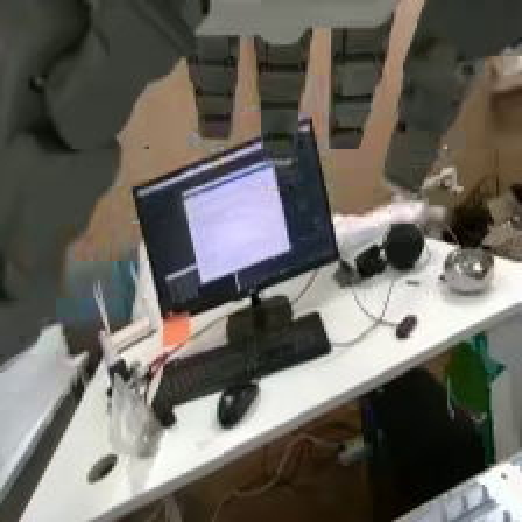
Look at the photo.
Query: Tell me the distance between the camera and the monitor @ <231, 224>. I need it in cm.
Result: 94.0 centimeters
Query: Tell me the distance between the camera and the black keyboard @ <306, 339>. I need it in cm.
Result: 79.2 centimeters
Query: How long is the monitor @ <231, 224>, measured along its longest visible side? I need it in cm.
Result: 54.1 centimeters
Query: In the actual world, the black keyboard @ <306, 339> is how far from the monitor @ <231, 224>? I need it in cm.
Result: 33.5 centimeters
